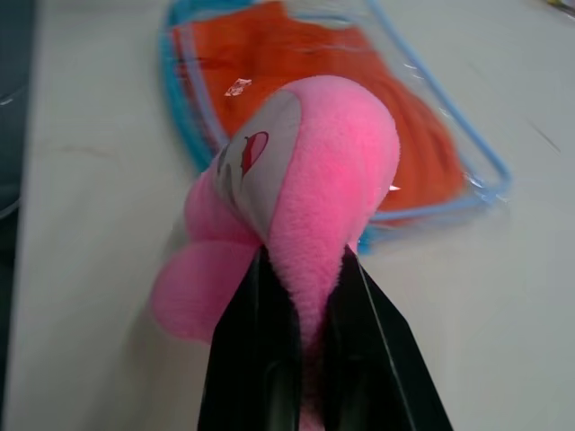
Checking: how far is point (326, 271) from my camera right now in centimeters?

6.4 cm

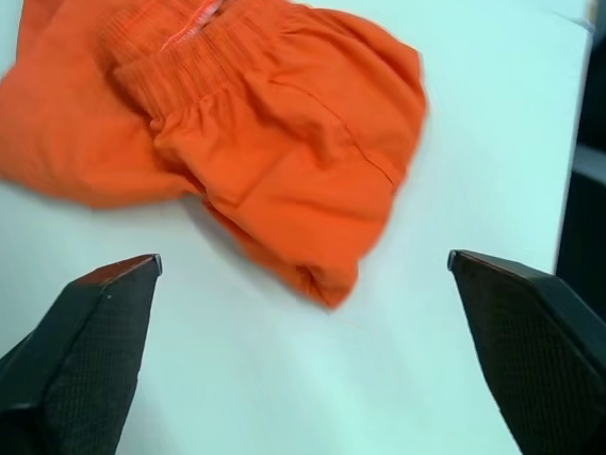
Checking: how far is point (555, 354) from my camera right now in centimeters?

6.7 cm

